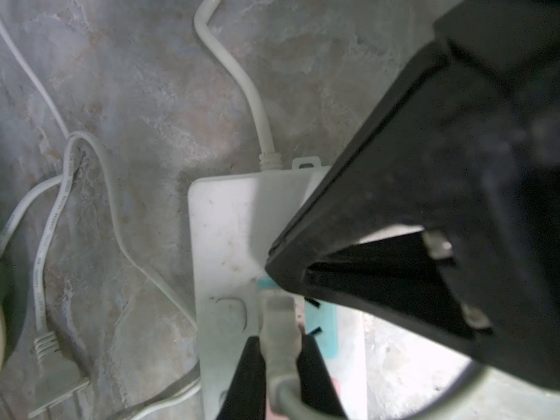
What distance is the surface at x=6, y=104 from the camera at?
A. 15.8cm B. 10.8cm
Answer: A
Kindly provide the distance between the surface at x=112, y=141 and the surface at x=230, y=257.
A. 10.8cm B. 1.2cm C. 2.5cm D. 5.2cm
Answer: A
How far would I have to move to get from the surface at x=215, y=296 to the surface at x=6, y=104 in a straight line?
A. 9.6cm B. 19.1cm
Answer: B
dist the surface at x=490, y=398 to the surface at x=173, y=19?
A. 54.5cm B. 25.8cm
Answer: B
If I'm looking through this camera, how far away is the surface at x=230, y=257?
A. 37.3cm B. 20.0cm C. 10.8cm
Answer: C
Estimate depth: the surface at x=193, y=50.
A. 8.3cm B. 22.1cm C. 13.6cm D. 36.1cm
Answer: C
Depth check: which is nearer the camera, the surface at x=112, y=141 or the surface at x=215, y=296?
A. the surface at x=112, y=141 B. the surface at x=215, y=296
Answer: B
